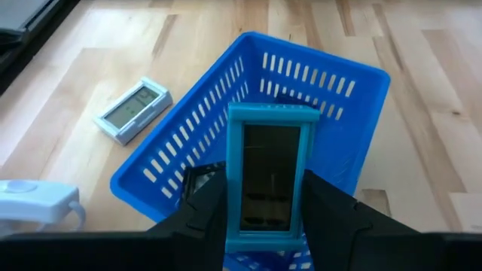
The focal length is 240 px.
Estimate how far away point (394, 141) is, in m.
0.199
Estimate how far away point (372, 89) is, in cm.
16.7
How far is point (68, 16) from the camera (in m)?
0.322
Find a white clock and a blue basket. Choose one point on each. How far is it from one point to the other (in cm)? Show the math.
White clock: pixel (139, 105), depth ≈ 21.7 cm
Blue basket: pixel (266, 68), depth ≈ 20.5 cm
Offset across the image ≈ 11.6 cm
Depth offset = 21.7 - 20.5 = 1.2 cm
Total distance = √(offset across the image² + depth offset²) = √(11.6² + 1.2²) = 11.7 cm
